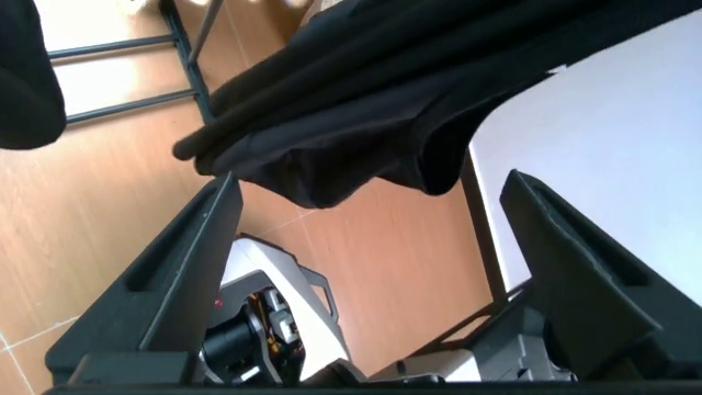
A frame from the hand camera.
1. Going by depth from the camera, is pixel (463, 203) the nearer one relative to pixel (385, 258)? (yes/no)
no
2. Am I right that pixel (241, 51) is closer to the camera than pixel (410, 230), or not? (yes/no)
yes
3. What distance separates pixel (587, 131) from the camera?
116 cm
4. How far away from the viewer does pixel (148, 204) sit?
99 cm
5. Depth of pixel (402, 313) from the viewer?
144 cm
